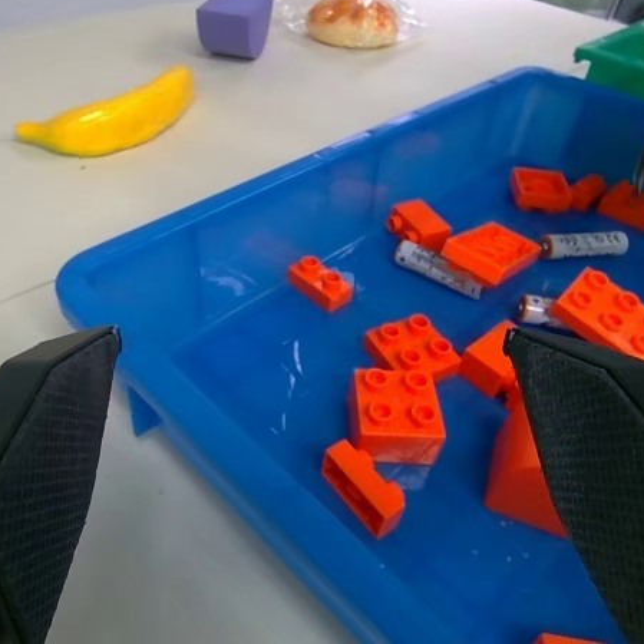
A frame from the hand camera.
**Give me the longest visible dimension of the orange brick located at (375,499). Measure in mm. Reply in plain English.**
I'd say 32 millimeters.

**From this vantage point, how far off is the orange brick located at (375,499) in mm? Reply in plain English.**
Close to 184 millimeters.

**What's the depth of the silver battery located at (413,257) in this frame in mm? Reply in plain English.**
About 289 millimeters.

